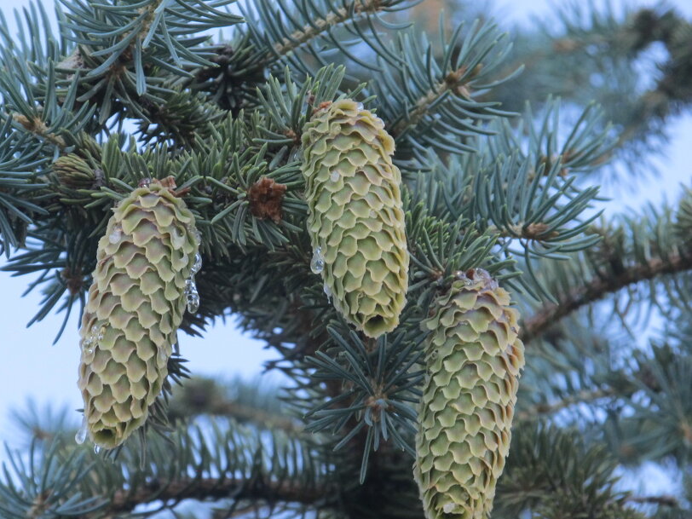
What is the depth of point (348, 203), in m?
1.201
